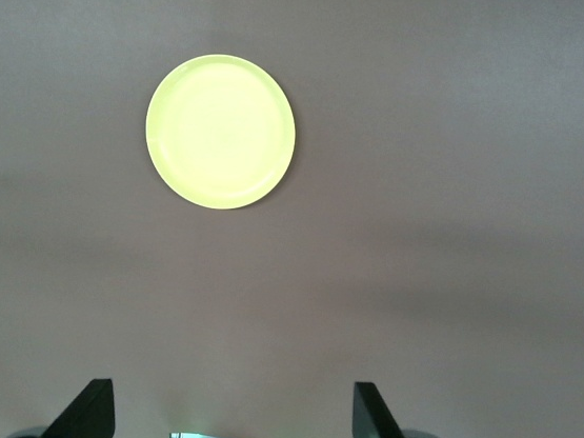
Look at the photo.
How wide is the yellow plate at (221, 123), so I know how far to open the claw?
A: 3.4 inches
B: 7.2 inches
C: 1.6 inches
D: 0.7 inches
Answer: B: 7.2 inches
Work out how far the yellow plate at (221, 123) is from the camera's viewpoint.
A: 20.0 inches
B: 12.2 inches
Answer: A: 20.0 inches
